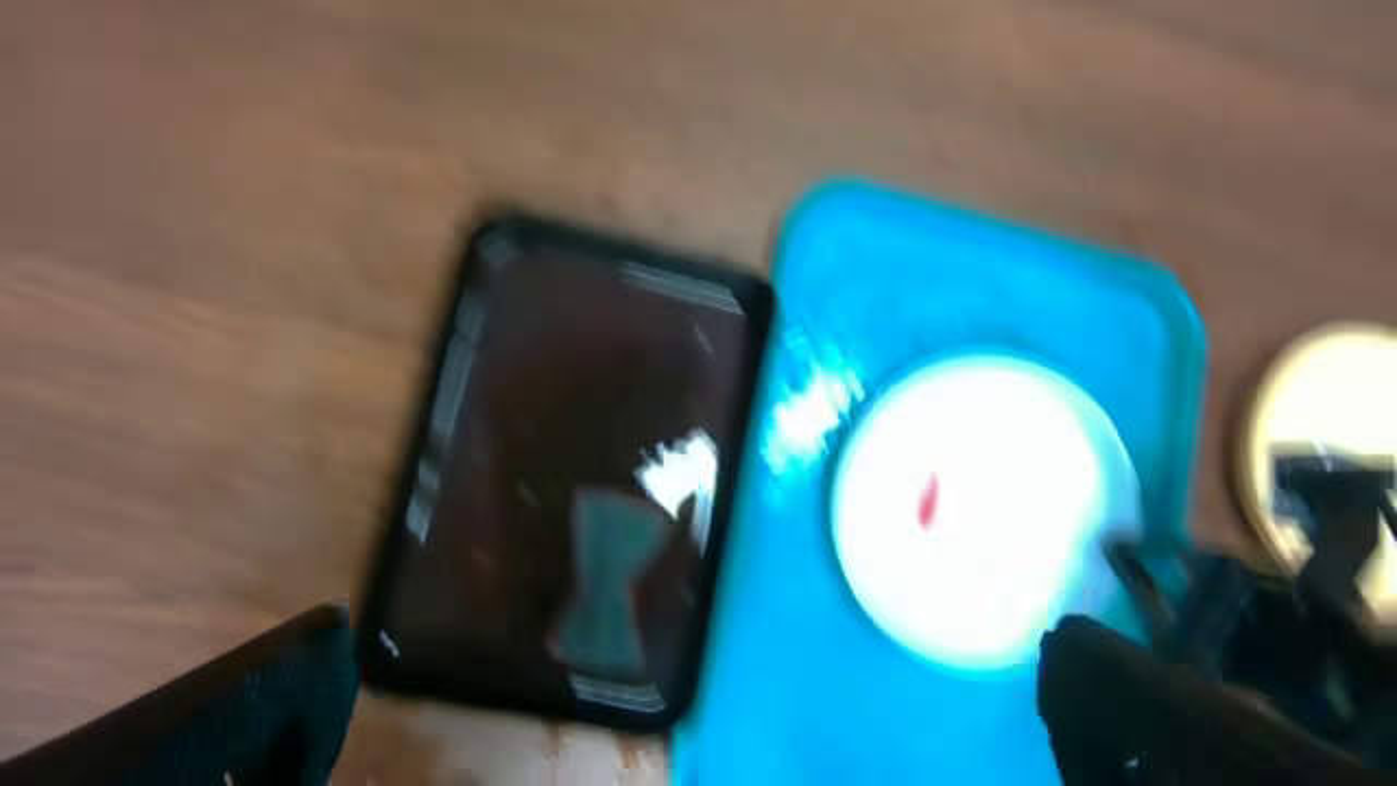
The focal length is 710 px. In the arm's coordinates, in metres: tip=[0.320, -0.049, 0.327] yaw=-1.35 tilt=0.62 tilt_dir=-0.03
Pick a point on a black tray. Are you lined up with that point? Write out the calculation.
Black tray: pixel (540, 592)
Going straight down, the gripper lands at: (600, 529)
Offset right in the picture ~ -0.034 m
Offset up in the picture ~ -0.036 m
Picture right, in the arm's axes = (cos(yaw), sin(yaw)) = (cos(-1.35), sin(-1.35)) = (0.219, -0.976)
Picture up, in the arm's axes = (-sin(yaw), cos(yaw)) = (0.976, 0.219)
Move = offset right * picture right + offset up * picture up = -0.034 * (0.219, -0.976) + (-0.036) * (0.976, 0.219) = (-0.043, 0.025) m
Target = tip + move = (0.320, -0.049) + (-0.043, 0.025) = (0.277, -0.024) m
Length of the move = sqrt((-0.043)**2 + 0.025**2) = 0.050 m
Lined up (within 0.02 m)? 0.050 >= 0.02, so no
